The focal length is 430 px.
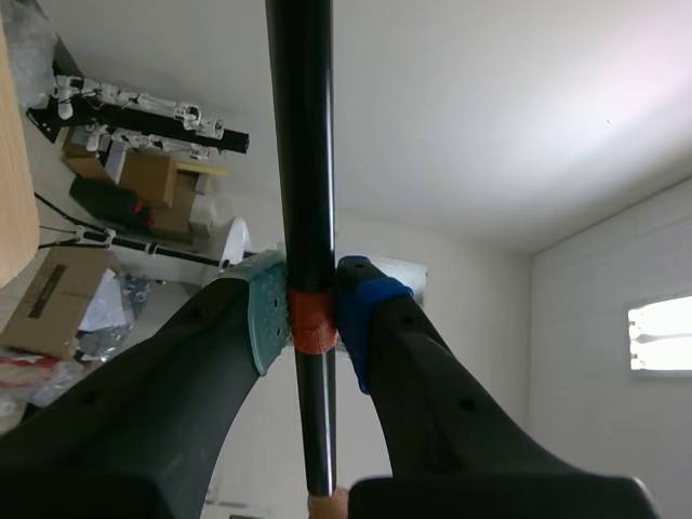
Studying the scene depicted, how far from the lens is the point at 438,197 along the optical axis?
2220mm

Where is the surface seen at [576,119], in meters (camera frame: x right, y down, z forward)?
(0.797, -0.490, 1.491)

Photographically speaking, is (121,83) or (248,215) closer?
(121,83)

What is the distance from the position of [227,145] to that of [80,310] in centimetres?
90.5

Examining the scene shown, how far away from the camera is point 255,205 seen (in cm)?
253.2

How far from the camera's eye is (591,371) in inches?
77.69

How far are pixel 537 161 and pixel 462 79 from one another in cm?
57.4

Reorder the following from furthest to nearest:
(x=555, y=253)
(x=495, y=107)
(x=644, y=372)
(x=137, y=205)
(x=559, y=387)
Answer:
(x=555, y=253), (x=559, y=387), (x=137, y=205), (x=644, y=372), (x=495, y=107)

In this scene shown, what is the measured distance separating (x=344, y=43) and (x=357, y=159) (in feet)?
2.25

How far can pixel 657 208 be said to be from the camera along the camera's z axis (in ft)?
5.84

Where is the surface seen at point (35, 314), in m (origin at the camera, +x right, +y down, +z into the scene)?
(-1.278, 0.230, 1.680)

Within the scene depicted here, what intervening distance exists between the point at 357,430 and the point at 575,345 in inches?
48.28

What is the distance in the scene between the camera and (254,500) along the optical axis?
79.29 inches

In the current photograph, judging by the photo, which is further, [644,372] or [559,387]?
[559,387]

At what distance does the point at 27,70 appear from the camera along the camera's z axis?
1288mm

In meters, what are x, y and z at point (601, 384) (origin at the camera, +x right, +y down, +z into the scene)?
(1.126, 0.577, 1.893)

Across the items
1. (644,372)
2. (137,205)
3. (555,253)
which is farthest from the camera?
(555,253)

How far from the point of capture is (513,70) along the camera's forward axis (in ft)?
4.38

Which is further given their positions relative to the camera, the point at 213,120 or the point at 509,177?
the point at 509,177

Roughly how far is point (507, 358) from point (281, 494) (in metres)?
1.48

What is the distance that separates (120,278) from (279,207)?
3.181 ft

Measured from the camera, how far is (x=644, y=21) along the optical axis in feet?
3.62

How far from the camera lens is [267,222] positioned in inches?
99.87
